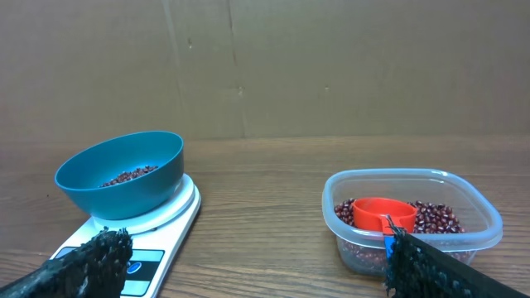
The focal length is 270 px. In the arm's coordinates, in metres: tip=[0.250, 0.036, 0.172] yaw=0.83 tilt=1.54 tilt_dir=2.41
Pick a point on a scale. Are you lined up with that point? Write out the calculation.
Scale: at (178, 210)
Spot straight below the gripper: below the picture
Gap right in the picture ≈ -0.130 m
Gap up in the picture ≈ 0.217 m
Picture right, in the arm's axes = (cos(yaw), sin(yaw)) = (cos(0.83), sin(0.83)) = (0.675, 0.738)
Picture up, in the arm's axes = (-sin(yaw), cos(yaw)) = (-0.738, 0.675)
Move = gap right * picture right + gap up * picture up = -0.130 * (0.675, 0.738) + 0.217 * (-0.738, 0.675) = (-0.248, 0.051) m
Goal = tip + move = (0.250, 0.036) + (-0.248, 0.051) = (0.002, 0.087) m
Length of the move = sqrt((-0.248)^2 + 0.051^2) = 0.253 m
Lined up (within 0.02 m)? 0.253 >= 0.02, so no
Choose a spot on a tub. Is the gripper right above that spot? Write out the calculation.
Tub: at (464, 223)
Spot straight below the gripper: below the picture
Gap right in the picture ≈ 0.201 m
Gap up in the picture ≈ 0.152 m
Picture right, in the arm's axes = (cos(yaw), sin(yaw)) = (cos(0.83), sin(0.83)) = (0.675, 0.738)
Picture up, in the arm's axes = (-sin(yaw), cos(yaw)) = (-0.738, 0.675)
Move = gap right * picture right + gap up * picture up = 0.201 * (0.675, 0.738) + 0.152 * (-0.738, 0.675) = (0.023, 0.251) m
Goal = tip + move = (0.250, 0.036) + (0.023, 0.251) = (0.273, 0.287) m
Length of the move = sqrt(0.023^2 + 0.251^2) = 0.252 m
Lined up (within 0.02 m)? 0.252 >= 0.02, so no
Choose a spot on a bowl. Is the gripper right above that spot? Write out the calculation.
Bowl: at (120, 169)
Spot straight below the gripper: below the picture
Gap right in the picture ≈ -0.252 m
Gap up in the picture ≈ 0.309 m
Picture right, in the arm's axes = (cos(yaw), sin(yaw)) = (cos(0.83), sin(0.83)) = (0.675, 0.738)
Picture up, in the arm's axes = (-sin(yaw), cos(yaw)) = (-0.738, 0.675)
Move = gap right * picture right + gap up * picture up = -0.252 * (0.675, 0.738) + 0.309 * (-0.738, 0.675) = (-0.398, 0.023) m
Goal = tip + move = (0.250, 0.036) + (-0.398, 0.023) = (-0.148, 0.059) m
Length of the move = sqrt((-0.398)^2 + 0.023^2) = 0.399 m
Lined up (within 0.02 m)? 0.399 >= 0.02, so no
